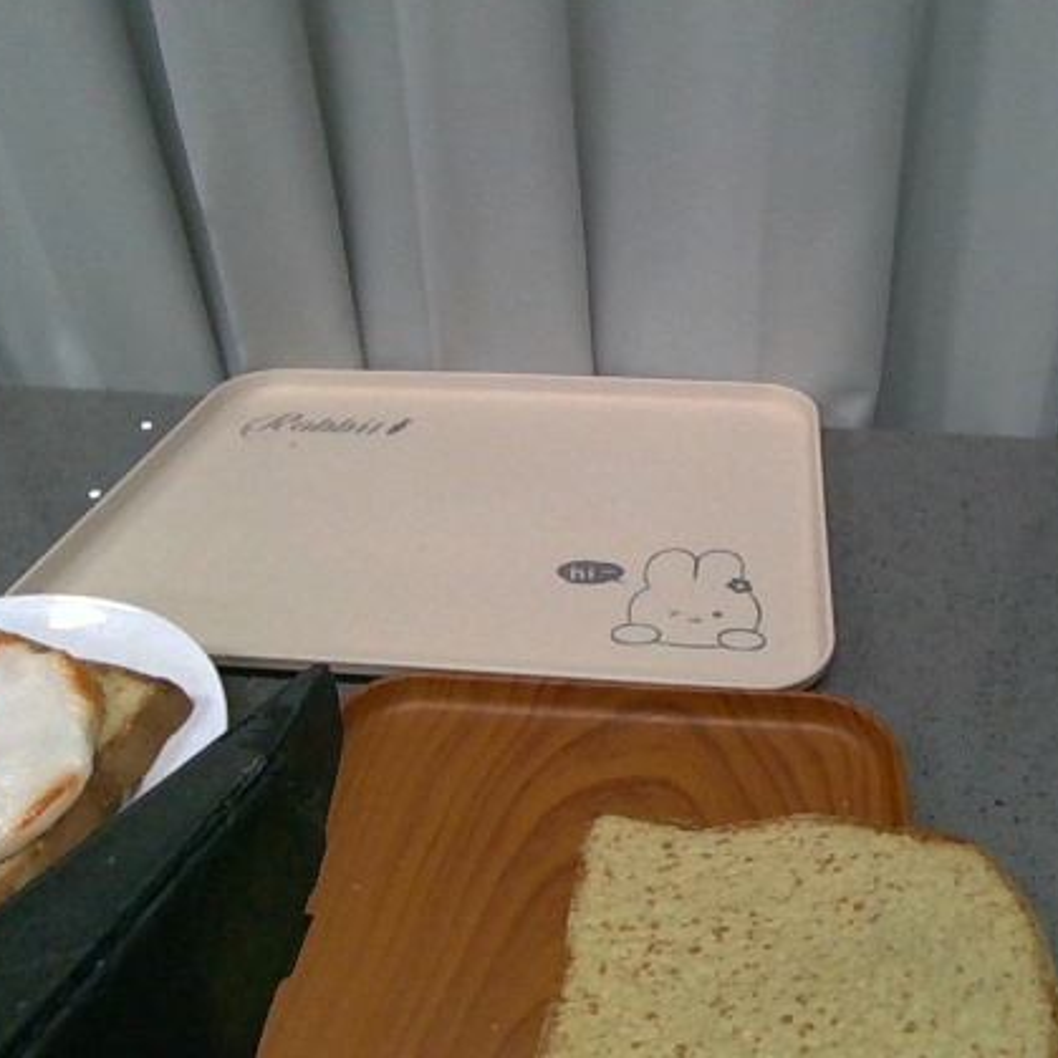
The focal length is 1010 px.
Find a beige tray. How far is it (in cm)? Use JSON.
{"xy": [357, 521], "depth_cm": 53.5}
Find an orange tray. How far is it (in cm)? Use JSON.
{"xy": [475, 778], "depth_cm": 38.3}
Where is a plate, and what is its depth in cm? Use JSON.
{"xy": [104, 630], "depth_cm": 41.3}
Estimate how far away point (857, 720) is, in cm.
39.5
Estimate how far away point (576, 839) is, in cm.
35.9
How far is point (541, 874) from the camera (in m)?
0.348
